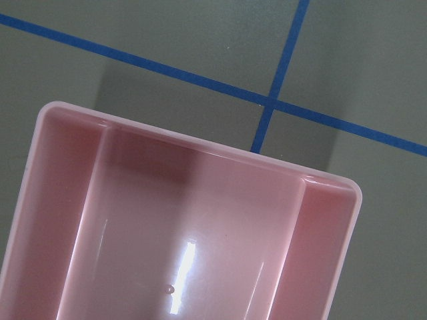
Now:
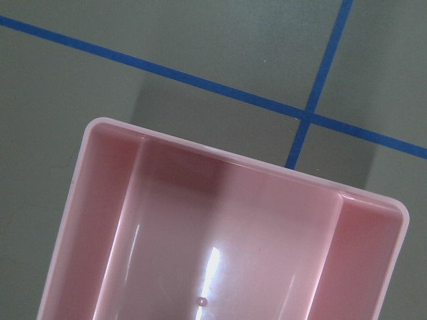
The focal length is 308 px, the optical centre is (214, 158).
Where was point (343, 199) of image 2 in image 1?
[306, 183]
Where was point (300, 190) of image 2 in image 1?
[265, 175]
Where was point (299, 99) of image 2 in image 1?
[263, 85]
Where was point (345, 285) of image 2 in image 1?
[307, 265]
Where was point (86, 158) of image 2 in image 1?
[42, 144]
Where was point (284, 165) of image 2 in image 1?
[249, 149]
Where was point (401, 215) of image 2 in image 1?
[354, 193]
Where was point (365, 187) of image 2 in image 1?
[326, 170]
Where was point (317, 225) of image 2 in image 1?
[282, 209]
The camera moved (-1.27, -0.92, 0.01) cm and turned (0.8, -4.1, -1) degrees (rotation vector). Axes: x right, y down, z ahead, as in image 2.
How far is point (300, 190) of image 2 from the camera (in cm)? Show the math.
Match in image 1: (265, 175)
Lens distortion: small
Corrected for the turn = (265, 175) rotated by (-0.8, 4.1, 1) degrees = (288, 181)
Parallax in x = 288 - 300 = -12 px
Pixels from centre = 288 - 214 = 74 px
Depth = (focal length × move right - pixels from centre × move ahead) / parallax = (308 × (-1.27) - 74 × 0.01) / (-12) = (-391.16 - 0.74) / (-12) = -391.9 / (-12) = 32.7 cm
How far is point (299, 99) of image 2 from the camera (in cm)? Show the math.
Match in image 1: (263, 85)
Lens distortion: small
Corrected for the turn = (263, 85) rotated by (-0.8, 4.1, 1) degrees = (287, 90)
Parallax in x = 287 - 299 = -12 px
Pixels from centre = 287 - 214 = 73 px
Depth = (focal length × move right - pixels from centre × move ahead) / parallax = (308 × (-1.27) - 73 × 0.01) / (-12) = (-391.16 - 0.73) / (-12) = -391.89 / (-12) = 32.7 cm
